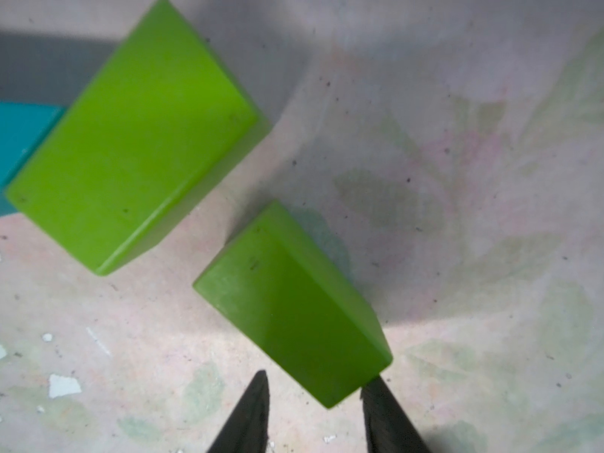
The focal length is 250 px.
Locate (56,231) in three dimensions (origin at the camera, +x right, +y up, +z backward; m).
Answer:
(-0.063, -0.001, -0.067)

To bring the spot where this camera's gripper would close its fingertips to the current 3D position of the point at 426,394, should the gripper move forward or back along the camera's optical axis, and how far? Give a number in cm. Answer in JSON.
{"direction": "forward", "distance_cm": 2.9}

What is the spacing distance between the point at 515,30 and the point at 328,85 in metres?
0.062

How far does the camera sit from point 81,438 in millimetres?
129

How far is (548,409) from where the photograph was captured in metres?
0.128

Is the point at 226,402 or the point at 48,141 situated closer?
the point at 48,141

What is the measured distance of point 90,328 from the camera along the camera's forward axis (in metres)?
0.111

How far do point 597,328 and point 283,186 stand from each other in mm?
157

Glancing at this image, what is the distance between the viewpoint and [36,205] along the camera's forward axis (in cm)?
6.6

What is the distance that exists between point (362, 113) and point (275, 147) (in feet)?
0.106

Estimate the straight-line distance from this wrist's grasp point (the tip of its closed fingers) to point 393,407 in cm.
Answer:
3.3

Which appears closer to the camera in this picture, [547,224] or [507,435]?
[547,224]

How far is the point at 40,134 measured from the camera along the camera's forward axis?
0.207 feet

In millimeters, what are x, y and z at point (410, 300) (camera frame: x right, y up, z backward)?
(47, -30, -109)

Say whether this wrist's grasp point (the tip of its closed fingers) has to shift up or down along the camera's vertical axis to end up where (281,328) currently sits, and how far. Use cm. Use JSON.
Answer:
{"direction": "up", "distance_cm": 2.5}

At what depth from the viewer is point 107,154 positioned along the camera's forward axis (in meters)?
0.063

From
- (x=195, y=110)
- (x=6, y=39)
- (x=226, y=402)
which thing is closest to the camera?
(x=195, y=110)

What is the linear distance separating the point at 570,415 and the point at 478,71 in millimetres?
170

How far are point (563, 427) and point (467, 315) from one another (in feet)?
0.310

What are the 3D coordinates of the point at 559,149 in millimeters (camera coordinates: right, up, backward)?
(96, 27, -92)

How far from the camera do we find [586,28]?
82mm

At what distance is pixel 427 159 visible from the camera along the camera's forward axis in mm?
93

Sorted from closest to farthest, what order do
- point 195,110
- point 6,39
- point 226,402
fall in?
1. point 195,110
2. point 6,39
3. point 226,402

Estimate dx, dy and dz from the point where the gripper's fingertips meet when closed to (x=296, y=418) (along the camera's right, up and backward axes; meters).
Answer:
(-0.006, -0.038, -0.032)

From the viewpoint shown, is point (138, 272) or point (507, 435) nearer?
point (138, 272)

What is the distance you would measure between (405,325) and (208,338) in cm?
8.8

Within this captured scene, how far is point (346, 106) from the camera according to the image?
0.289 ft
